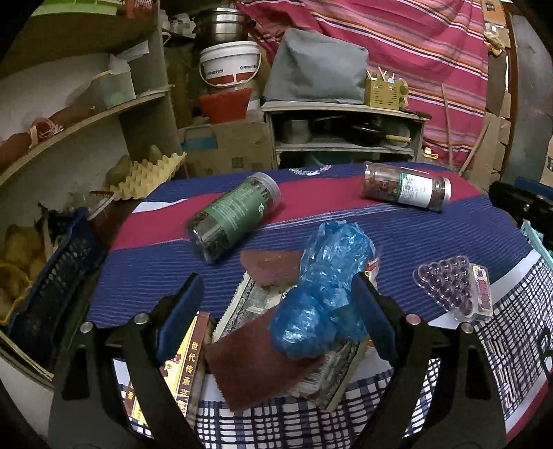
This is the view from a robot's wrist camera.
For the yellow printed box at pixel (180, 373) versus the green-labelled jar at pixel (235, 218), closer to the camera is the yellow printed box.
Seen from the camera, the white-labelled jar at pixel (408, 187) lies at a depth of 27.2 centimetres.
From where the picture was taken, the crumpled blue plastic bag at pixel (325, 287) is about 11.8 centimetres away.
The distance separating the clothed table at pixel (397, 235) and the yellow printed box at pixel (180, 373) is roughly 28.6 centimetres.
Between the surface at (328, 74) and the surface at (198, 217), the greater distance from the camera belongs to the surface at (328, 74).
